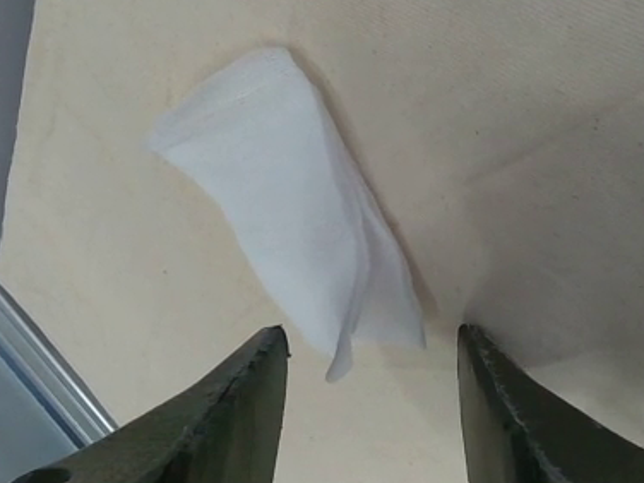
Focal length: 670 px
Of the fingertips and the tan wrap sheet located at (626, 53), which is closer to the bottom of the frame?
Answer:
The fingertips
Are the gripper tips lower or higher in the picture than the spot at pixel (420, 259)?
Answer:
Lower
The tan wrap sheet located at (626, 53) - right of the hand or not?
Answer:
Yes
